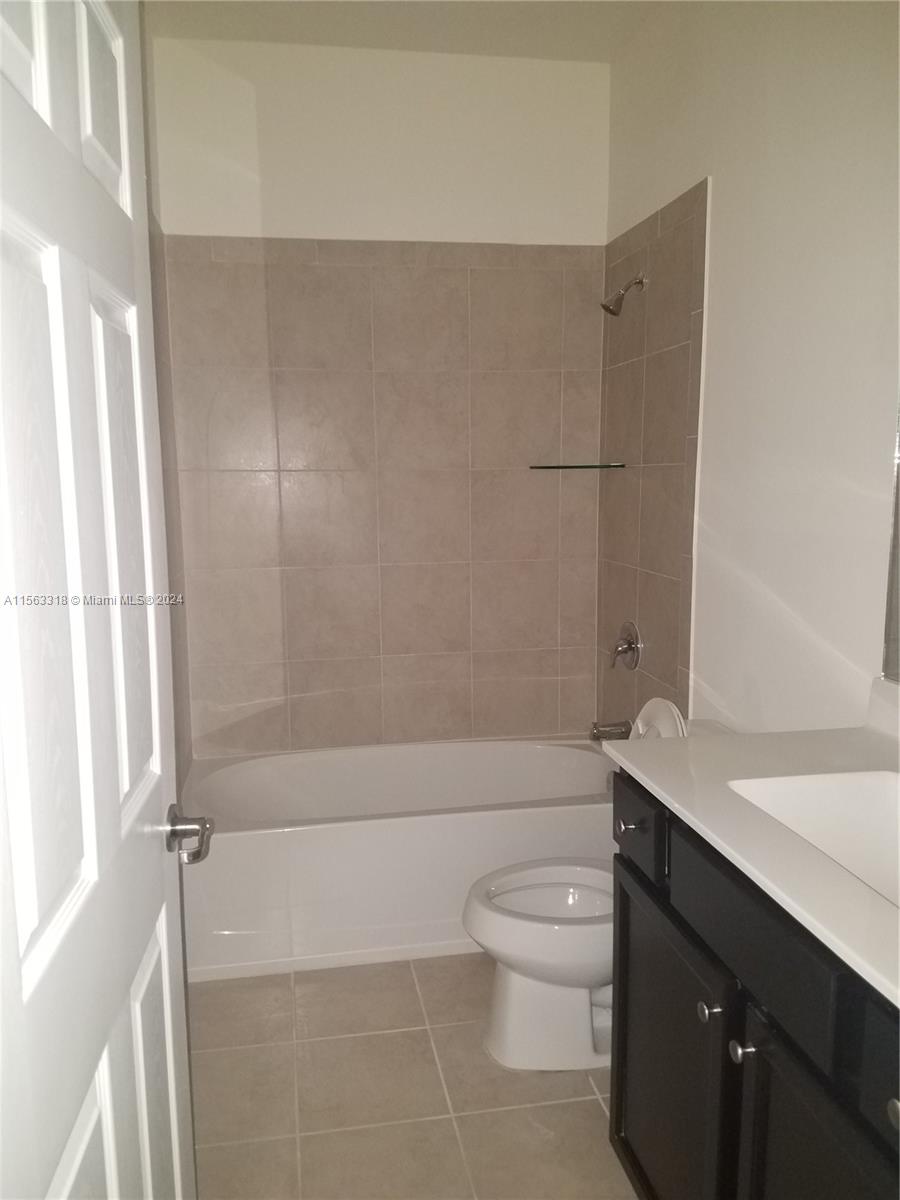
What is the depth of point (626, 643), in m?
3.02
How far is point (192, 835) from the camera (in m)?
1.18
